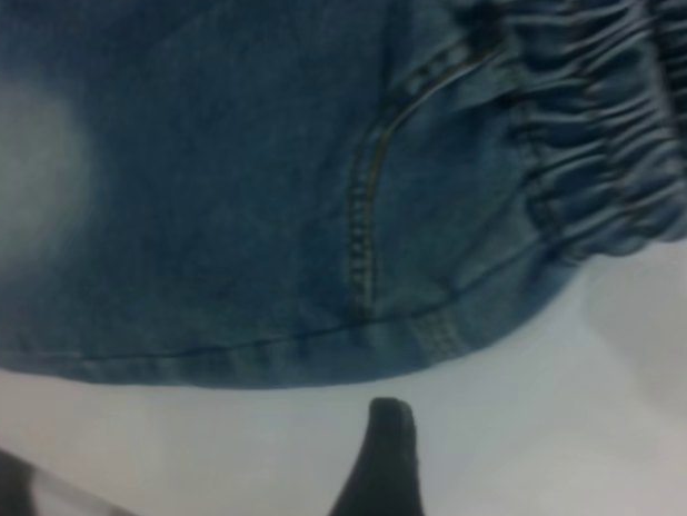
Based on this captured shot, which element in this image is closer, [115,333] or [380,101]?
[380,101]

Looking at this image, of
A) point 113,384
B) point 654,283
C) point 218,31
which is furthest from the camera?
point 113,384

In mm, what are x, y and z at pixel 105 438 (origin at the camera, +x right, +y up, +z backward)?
(-132, -101, -376)

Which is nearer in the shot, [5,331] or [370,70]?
[370,70]

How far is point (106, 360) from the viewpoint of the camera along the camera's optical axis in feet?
1.177

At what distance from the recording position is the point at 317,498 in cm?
30.6

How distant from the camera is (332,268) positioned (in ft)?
0.900

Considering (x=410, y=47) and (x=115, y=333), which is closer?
(x=410, y=47)

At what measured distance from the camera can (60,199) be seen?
35.3 centimetres

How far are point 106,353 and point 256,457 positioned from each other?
0.102 m

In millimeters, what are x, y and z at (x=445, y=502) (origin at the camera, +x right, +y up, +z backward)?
(41, -98, -273)

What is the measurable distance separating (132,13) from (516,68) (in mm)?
174

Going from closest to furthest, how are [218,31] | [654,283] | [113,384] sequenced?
[654,283], [218,31], [113,384]

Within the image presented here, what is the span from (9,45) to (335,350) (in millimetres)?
231

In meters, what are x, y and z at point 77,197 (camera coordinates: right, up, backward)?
(-0.136, 0.031, -0.346)

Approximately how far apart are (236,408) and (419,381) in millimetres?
100

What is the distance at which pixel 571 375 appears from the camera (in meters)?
0.236

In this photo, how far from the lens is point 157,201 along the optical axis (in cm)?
31.8

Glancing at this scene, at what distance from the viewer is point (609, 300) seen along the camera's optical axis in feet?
0.739

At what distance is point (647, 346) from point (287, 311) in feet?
0.462

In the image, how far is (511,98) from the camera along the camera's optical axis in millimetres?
224

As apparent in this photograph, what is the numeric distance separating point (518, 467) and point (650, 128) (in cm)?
12.9

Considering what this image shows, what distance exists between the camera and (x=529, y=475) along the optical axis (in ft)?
0.826
